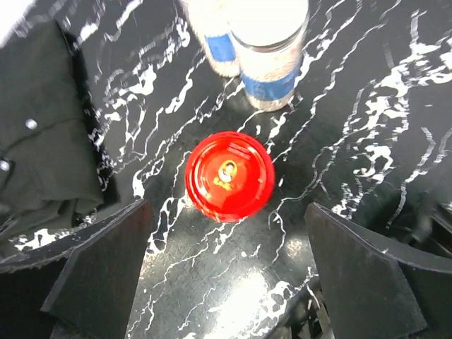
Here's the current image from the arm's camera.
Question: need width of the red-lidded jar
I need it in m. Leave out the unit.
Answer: 0.06

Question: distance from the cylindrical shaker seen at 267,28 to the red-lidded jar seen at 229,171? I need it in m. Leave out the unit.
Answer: 0.10

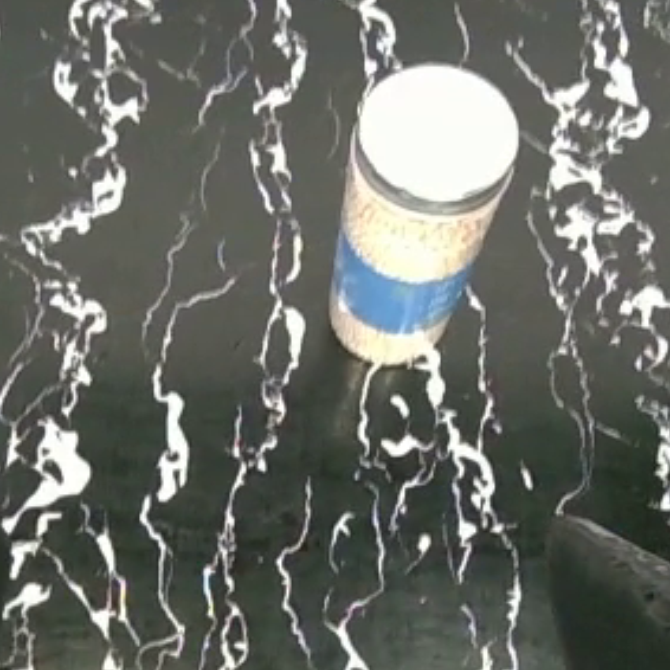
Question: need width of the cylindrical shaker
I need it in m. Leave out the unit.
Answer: 0.05

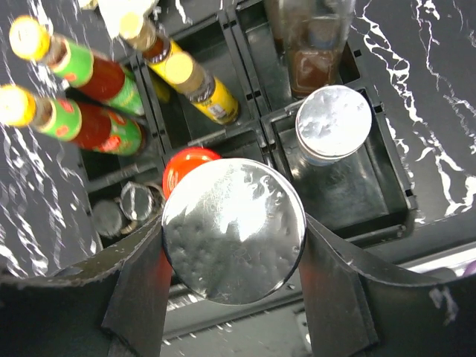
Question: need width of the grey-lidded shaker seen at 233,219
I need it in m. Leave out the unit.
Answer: 0.06

